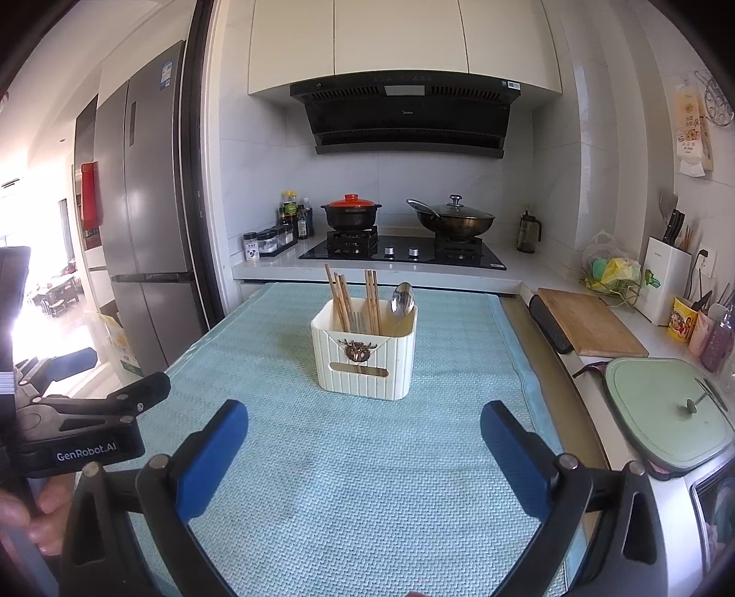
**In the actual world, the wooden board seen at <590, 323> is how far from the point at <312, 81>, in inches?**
The wooden board seen at <590, 323> and the point at <312, 81> are 46.8 in apart.

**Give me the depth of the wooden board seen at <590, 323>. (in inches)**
Relative to the camera, the wooden board seen at <590, 323> sits at a depth of 19.2 in.

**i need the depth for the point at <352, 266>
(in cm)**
The camera sees the point at <352, 266> at a depth of 91.0 cm.

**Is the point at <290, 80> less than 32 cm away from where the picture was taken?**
No

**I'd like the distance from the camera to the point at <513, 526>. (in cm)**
The distance between the lens and the point at <513, 526> is 23.4 cm.

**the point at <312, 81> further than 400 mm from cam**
Yes

